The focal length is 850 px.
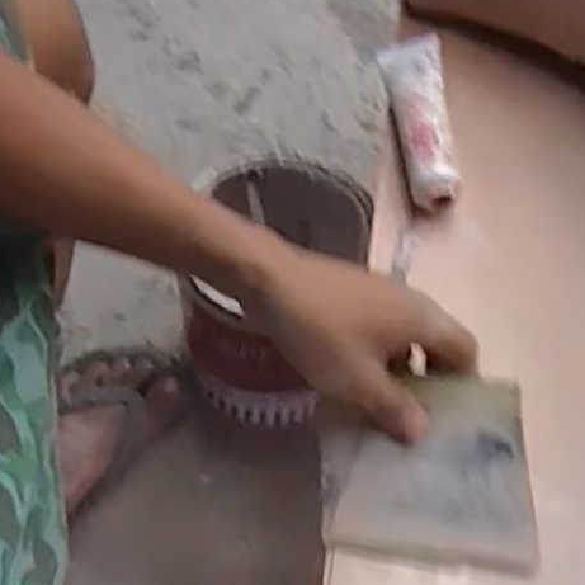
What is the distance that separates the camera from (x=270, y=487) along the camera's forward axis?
77.6 centimetres

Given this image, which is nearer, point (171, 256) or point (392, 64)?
point (171, 256)

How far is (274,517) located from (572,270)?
354 millimetres

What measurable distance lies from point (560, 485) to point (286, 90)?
665 mm

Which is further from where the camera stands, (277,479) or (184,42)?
(184,42)

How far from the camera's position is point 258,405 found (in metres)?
0.78

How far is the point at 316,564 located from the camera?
73.3 cm

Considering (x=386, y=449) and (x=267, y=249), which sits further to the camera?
(x=386, y=449)

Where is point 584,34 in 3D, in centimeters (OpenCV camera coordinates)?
(22.0, -19.4, 64.5)

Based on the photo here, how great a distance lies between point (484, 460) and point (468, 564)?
0.192 ft

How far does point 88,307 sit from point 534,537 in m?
0.55

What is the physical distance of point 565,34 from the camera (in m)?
0.66

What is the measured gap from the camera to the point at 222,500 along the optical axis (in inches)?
30.46

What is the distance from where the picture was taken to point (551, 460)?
0.51 m

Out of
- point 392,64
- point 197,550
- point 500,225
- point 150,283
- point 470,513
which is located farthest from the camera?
point 150,283

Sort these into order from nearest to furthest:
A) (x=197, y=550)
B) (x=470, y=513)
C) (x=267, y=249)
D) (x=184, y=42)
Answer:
(x=267, y=249) < (x=470, y=513) < (x=197, y=550) < (x=184, y=42)

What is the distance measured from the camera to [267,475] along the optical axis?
2.570ft

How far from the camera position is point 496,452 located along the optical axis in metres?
0.48

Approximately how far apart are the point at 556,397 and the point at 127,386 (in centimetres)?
39.4

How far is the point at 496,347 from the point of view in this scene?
548mm

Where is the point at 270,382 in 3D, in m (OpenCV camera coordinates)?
(-0.019, 0.077, 0.722)

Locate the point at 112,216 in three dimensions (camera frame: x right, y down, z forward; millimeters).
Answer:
(-89, -37, 415)

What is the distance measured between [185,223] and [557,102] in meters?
0.37
